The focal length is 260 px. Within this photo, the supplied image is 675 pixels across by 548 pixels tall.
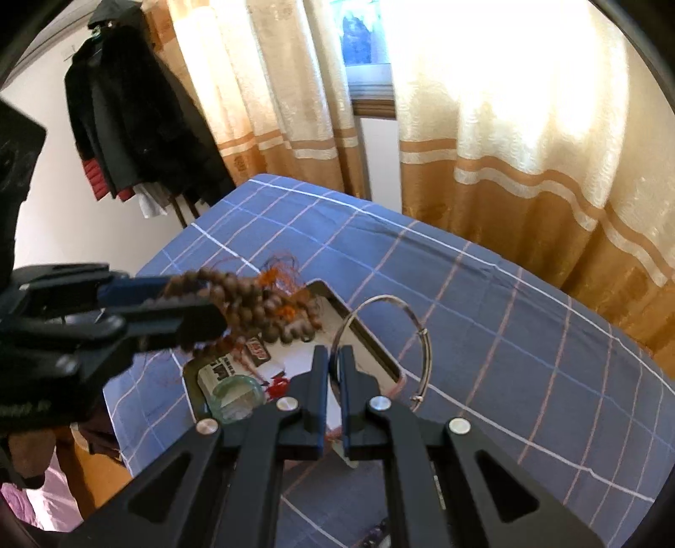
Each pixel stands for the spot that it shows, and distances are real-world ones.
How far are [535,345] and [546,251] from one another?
496mm

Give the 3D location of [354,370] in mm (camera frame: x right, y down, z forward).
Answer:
(9, 33, 98)

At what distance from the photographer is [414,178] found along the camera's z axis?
0.635 meters

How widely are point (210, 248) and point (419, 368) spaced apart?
1.330ft

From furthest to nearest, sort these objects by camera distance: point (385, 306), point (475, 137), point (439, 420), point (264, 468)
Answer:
point (475, 137) → point (385, 306) → point (439, 420) → point (264, 468)

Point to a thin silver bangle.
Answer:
(422,337)

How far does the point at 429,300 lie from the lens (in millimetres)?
293

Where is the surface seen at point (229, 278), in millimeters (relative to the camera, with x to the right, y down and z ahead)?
(-45, -4, 110)

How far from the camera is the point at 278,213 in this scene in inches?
18.21

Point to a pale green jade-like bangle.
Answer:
[234, 398]

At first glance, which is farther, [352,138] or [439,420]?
[352,138]

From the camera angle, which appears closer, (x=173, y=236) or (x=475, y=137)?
(x=475, y=137)

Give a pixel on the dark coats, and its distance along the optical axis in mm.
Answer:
(139, 122), 597 mm

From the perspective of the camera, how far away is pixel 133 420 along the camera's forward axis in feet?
0.836

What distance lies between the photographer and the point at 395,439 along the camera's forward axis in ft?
0.202

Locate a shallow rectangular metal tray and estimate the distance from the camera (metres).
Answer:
(371,341), 0.247 metres

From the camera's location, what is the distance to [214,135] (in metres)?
0.906

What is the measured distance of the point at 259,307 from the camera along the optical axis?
0.120 m

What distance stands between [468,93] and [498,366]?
496 mm

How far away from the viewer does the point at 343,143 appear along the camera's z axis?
2.358 ft

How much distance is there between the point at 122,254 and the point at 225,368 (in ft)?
4.356
